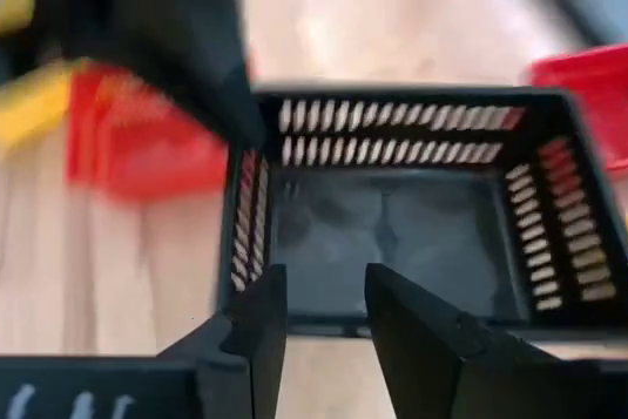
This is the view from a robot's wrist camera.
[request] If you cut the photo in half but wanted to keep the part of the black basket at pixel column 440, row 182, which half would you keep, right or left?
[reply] right
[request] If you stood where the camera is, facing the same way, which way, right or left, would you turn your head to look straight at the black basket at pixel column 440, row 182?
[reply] right
